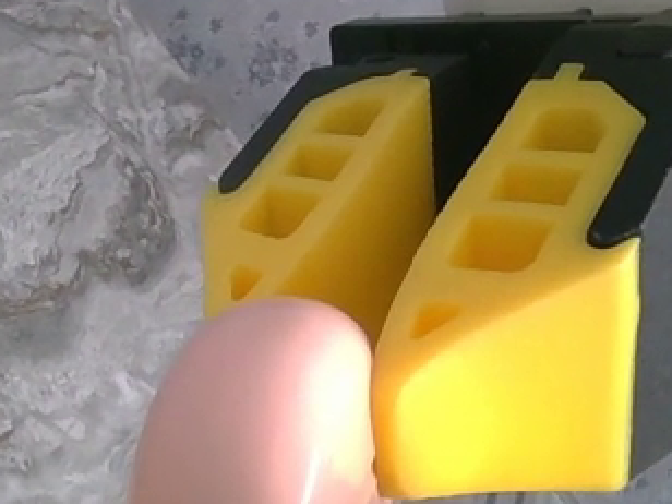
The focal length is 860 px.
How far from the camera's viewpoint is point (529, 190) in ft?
0.353

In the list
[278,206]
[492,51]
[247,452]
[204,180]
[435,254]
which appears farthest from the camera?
[204,180]

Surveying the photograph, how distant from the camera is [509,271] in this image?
102 mm

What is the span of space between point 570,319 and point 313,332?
0.028m

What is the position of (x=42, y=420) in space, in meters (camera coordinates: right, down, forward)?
(-0.138, 0.079, 0.393)

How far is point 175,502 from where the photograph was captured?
76 mm

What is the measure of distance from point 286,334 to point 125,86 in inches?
22.02

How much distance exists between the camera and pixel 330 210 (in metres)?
0.115

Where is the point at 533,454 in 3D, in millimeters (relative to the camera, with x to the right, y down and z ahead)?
(22, 22, 97)

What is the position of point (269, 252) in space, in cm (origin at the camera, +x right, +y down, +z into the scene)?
(-0.9, 0.0, 11.0)

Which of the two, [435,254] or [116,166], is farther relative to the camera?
[116,166]

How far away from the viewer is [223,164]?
0.658 metres

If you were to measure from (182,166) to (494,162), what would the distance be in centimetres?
51.7

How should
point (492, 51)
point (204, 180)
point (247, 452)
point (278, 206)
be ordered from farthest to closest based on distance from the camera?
point (204, 180), point (492, 51), point (278, 206), point (247, 452)

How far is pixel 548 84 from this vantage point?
122mm

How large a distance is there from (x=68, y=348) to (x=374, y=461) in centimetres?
36.9

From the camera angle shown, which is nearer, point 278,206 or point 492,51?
point 278,206

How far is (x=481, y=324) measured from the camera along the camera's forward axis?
0.090m

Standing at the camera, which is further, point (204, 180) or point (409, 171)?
point (204, 180)

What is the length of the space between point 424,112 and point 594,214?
0.139 ft

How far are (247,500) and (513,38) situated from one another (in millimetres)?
97

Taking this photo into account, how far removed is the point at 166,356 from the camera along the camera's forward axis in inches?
19.07

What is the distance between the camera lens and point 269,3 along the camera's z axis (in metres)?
0.741
